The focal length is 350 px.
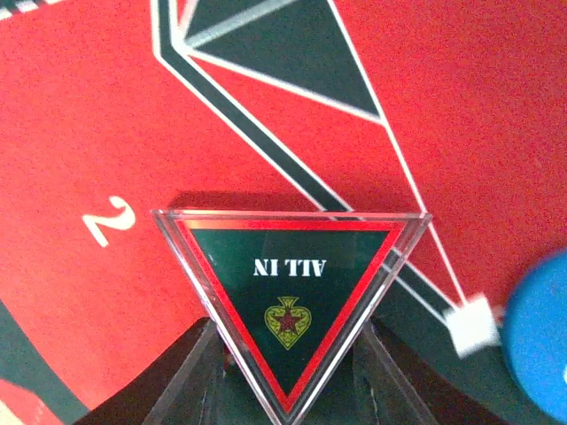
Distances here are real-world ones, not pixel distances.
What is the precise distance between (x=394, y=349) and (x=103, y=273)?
3.14 inches

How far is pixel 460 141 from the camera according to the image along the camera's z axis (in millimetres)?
91

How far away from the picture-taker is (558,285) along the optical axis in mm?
89

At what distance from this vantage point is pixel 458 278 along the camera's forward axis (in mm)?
93

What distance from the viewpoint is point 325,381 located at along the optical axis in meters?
0.086

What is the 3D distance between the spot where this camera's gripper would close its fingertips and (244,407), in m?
0.023

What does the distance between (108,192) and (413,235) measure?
8.2 centimetres

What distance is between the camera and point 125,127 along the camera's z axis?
95 mm

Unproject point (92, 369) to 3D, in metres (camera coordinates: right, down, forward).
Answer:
(-0.055, 0.046, 0.100)

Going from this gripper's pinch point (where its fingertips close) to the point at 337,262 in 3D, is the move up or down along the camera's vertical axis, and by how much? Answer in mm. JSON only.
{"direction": "up", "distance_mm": 22}

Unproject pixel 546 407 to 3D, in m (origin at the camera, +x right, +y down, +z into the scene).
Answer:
(0.070, 0.052, 0.091)

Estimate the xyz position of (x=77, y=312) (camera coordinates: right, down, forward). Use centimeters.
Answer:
(-5.9, 2.9, 9.9)

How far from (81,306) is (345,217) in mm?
79

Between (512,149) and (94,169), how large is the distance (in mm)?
113

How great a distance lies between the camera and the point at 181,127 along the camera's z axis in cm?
9.4

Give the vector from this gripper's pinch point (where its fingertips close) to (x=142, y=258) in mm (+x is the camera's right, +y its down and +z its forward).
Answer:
(-41, -21, 2)

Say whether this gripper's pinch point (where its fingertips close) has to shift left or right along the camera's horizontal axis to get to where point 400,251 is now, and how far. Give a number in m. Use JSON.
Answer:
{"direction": "right", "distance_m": 0.027}

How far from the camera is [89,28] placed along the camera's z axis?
0.306 feet

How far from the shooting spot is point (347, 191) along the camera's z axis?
0.305 ft

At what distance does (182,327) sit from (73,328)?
3.2 cm

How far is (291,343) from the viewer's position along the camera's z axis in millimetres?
85

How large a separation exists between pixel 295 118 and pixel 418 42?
0.037 meters
